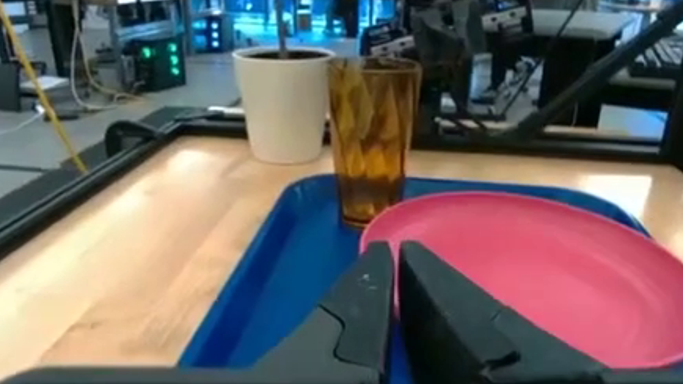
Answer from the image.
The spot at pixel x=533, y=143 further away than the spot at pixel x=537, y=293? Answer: Yep.
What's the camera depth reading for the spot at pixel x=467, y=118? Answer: Approximately 76.3 cm.
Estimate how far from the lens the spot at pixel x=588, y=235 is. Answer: Approximately 45.0 cm.
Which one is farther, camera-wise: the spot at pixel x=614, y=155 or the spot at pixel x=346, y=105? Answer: The spot at pixel x=614, y=155.
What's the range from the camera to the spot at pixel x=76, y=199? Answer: Approximately 55.0 cm.
